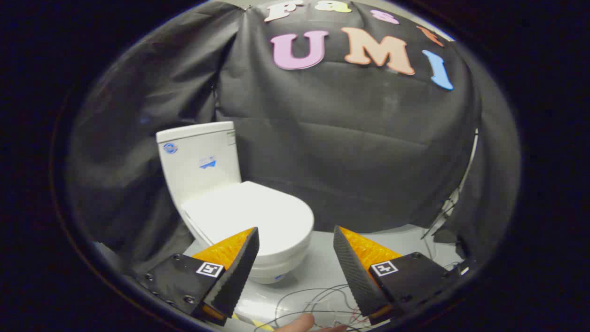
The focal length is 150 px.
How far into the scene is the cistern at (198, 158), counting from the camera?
0.499 meters, roughly.
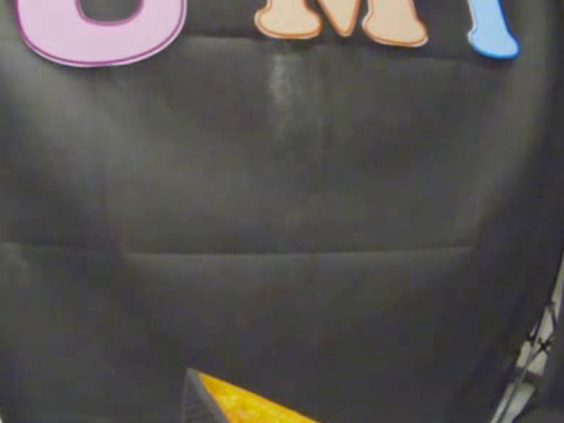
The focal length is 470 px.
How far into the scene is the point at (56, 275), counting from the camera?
0.645 meters, roughly.
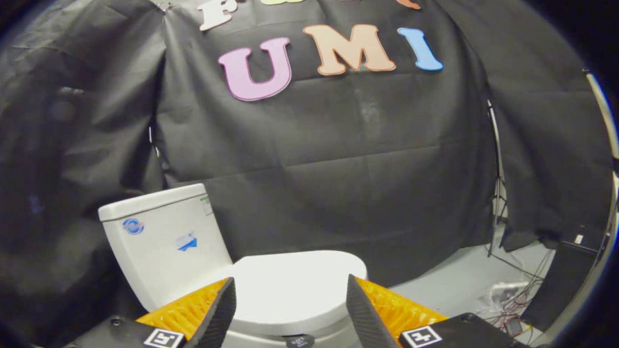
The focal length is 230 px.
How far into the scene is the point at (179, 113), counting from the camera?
0.831 meters, roughly.
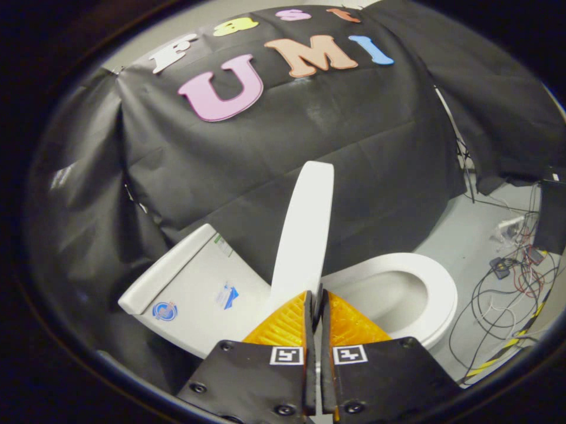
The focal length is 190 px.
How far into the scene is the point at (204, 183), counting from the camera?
0.651 meters, roughly.
